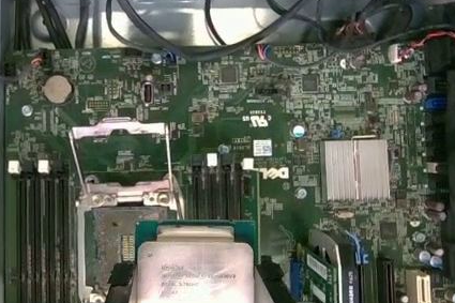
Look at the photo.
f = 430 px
To grasp the silver heatsink @ (x=354, y=165), the gripper must open about 46 mm.
The real-world distance between the chip @ (x=309, y=80) and the silver heatsink @ (x=354, y=165) is approximately 67 mm.
From the lens, the silver heatsink @ (x=354, y=165) is about 293 mm away.
